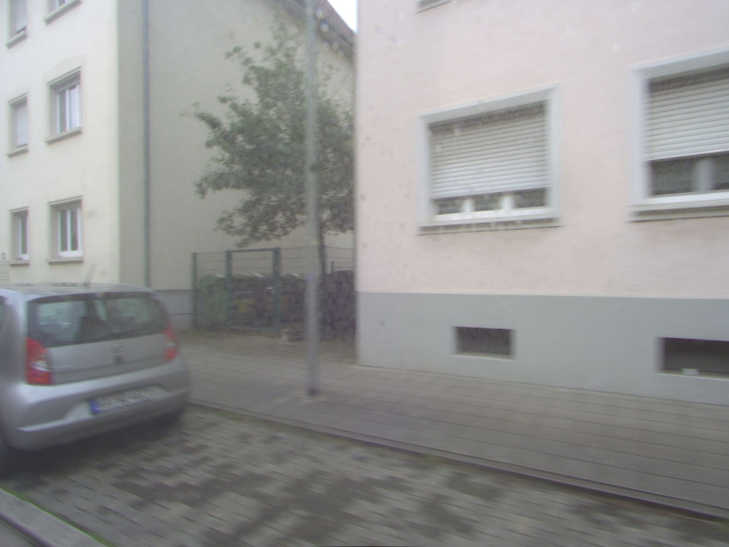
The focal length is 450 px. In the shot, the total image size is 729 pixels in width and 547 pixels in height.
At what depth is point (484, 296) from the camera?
5.91 m

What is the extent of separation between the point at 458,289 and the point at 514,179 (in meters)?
1.58

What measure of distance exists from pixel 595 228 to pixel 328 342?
5627mm

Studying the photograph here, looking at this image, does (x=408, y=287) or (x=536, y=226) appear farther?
(x=408, y=287)

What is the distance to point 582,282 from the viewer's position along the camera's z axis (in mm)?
5325

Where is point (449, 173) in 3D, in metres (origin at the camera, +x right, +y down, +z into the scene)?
(1.23, -1.37, 6.42)

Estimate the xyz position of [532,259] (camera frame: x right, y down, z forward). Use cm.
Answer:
(212, -17, 563)

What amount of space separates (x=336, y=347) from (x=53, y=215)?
352 inches

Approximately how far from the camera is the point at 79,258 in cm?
1107

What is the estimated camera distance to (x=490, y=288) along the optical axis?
5.91 m

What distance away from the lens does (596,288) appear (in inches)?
206

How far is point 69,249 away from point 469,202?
37.3 feet

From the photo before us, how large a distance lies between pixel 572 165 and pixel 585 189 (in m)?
0.33

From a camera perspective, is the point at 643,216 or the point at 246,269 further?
the point at 246,269

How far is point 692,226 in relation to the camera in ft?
15.7

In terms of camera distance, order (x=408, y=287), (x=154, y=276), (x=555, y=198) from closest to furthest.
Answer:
(x=555, y=198), (x=408, y=287), (x=154, y=276)

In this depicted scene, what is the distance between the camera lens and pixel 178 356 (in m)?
4.44

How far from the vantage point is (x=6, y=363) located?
337cm

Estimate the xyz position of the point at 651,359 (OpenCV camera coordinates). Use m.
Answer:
(3.16, 0.92, 4.89)

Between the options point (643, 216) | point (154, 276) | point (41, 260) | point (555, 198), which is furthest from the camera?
point (41, 260)

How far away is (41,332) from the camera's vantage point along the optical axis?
11.5 ft

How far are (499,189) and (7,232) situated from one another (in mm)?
14634
